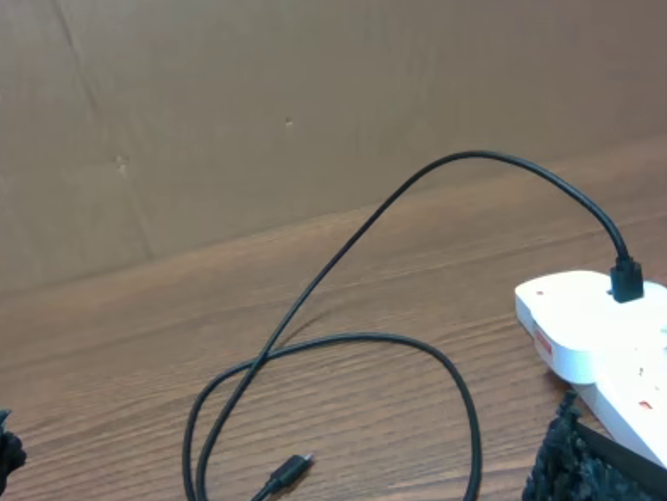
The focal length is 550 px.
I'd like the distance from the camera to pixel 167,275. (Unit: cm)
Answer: 58.8 cm
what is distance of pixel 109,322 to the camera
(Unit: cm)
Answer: 52.5 cm
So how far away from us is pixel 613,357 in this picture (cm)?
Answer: 30.1 cm
